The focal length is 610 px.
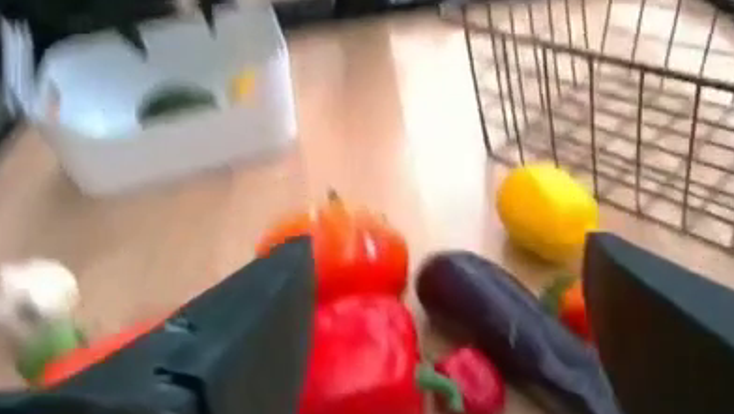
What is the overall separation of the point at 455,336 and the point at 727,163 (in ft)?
0.81

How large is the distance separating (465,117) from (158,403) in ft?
1.57

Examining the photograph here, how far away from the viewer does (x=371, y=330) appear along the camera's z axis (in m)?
0.26

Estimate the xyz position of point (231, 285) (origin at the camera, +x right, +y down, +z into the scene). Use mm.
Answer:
(-19, 11, 85)

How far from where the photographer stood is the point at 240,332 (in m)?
0.07

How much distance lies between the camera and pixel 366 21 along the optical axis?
28.02 inches

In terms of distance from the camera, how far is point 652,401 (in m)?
0.08

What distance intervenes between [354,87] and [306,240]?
19.31 inches

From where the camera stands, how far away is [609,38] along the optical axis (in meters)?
0.59

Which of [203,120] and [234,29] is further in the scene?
[234,29]

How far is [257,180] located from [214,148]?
1.76 inches

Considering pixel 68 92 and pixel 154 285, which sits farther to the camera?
pixel 68 92

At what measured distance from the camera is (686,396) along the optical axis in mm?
76

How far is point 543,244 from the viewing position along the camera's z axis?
0.35m

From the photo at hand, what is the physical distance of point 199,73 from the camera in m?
0.59

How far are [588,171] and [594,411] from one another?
212mm

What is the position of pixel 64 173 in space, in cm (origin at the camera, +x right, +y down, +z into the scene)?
(-25.9, -3.0, 52.9)

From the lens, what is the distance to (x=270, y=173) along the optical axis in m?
0.48

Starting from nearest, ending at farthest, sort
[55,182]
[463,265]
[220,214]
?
1. [463,265]
2. [220,214]
3. [55,182]

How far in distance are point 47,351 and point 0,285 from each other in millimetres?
52

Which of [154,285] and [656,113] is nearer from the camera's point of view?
[154,285]

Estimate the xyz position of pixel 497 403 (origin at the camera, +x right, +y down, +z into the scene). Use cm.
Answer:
(6.1, 9.1, 29.0)

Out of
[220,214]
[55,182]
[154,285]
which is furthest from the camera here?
[55,182]
